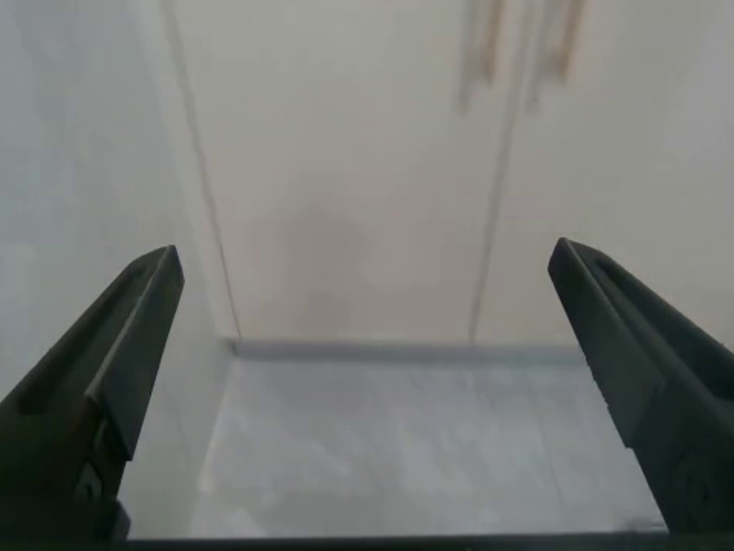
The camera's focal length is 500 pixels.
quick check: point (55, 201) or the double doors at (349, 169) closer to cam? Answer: point (55, 201)
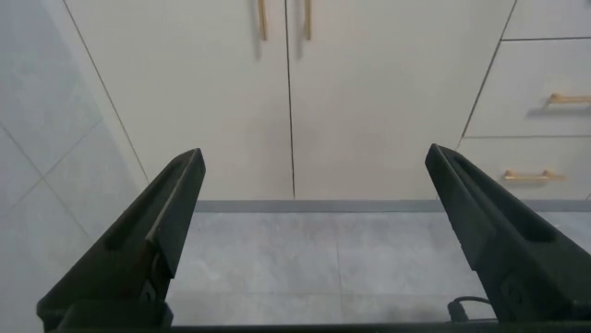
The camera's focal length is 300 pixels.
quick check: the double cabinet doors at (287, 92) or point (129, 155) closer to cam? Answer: double cabinet doors at (287, 92)
